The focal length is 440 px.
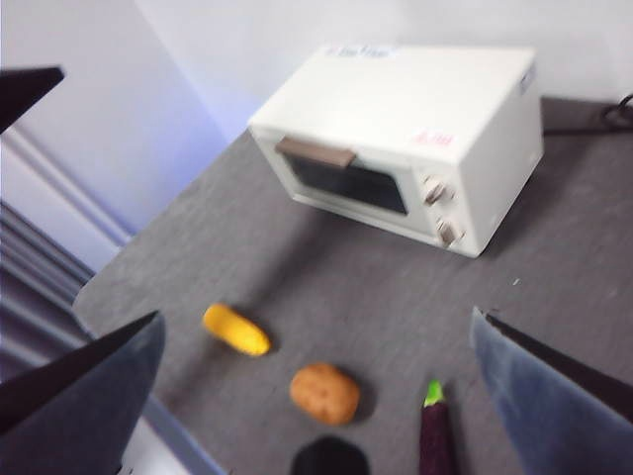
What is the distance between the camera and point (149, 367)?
117 millimetres

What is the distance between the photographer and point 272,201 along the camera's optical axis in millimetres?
876

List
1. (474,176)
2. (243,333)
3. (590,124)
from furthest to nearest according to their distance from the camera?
(590,124)
(243,333)
(474,176)

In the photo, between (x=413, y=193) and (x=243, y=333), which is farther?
(x=243, y=333)

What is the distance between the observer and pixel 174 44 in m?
1.422

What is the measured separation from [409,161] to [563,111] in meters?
0.388

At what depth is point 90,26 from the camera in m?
1.310

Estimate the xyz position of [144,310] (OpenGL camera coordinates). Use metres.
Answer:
(-0.324, -0.134, -0.807)

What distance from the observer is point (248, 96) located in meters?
1.398

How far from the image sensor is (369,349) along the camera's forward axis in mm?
598

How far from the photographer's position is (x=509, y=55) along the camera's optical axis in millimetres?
547

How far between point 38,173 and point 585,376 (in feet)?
5.139

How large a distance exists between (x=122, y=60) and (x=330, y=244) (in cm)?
108.1

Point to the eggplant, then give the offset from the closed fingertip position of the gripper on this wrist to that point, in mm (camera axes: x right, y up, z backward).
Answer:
(436,437), offset (118, -187, -338)

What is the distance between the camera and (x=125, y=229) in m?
1.600

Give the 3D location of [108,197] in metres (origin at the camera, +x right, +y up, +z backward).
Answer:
(-0.734, 0.131, -1.521)

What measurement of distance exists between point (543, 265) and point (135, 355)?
577 millimetres

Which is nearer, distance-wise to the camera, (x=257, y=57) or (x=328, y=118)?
(x=328, y=118)
